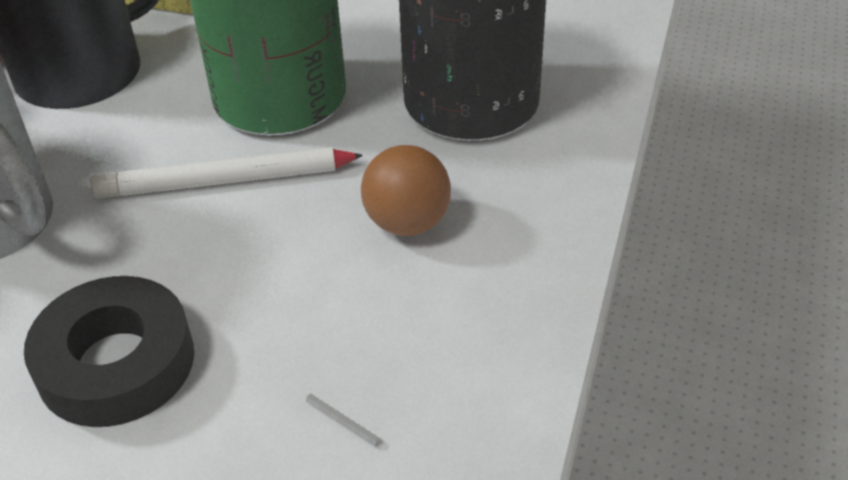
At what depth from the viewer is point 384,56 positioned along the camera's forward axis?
1.984ft

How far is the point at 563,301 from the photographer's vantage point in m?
0.47

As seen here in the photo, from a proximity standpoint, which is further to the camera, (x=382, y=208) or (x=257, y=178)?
(x=257, y=178)

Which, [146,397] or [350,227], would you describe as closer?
[146,397]

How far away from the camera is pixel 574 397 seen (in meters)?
0.43

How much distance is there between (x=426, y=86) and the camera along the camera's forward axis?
0.53m

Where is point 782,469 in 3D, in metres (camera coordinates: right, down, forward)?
(0.390, 0.250, 1.136)

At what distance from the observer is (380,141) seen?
551 mm

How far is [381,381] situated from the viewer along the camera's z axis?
441 mm

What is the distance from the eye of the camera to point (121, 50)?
1.894ft

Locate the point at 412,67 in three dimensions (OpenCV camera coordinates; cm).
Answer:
(-0.6, -8.8, 53.0)

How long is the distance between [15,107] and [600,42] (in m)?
0.32

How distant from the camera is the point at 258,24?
502 mm

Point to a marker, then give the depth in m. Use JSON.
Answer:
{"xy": [219, 172], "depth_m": 0.522}

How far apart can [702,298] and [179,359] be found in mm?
987

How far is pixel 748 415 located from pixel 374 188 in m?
0.84

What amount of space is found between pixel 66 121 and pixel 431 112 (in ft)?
0.66
